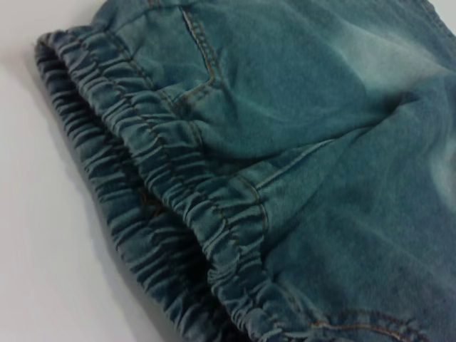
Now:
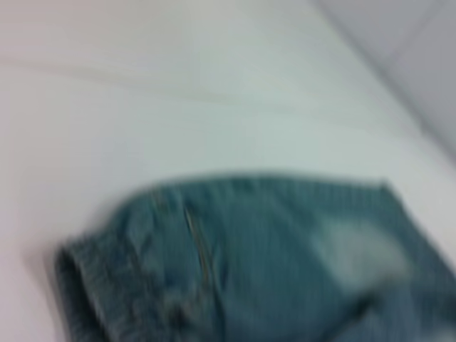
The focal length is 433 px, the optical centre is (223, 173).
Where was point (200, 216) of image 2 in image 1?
[201, 18]
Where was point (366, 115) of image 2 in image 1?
out of view
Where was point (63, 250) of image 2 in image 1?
[45, 49]
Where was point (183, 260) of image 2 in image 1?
[185, 60]
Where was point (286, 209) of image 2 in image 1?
[301, 13]
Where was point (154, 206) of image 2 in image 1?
[145, 6]
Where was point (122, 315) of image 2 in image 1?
[122, 109]
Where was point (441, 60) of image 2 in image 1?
out of view
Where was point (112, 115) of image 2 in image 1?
out of view
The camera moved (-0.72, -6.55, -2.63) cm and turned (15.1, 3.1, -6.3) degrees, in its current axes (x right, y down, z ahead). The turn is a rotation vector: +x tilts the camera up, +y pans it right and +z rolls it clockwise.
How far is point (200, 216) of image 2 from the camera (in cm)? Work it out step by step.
Same point in image 1: (201, 18)
Lens distortion: small
Without the rotation = (201, 18) rotated by (-15.1, -3.1, 6.3) degrees = (189, 135)
Shift in y = 135 - 216 = -81 px
Pixels from centre = 135 - 173 = -38 px
Depth = (focal length × move down - pixels from centre × move ahead) / shift = (433 × (-6.55) - (-38) × (-2.63)) / (-81) = (-2836.15 - 99.94) / (-81) = -2936.09 / (-81) = 36.2 cm
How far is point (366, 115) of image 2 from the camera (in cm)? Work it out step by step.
Same point in image 1: out of view, so can't triangulate
Depth by eye ≈ 77.8 cm
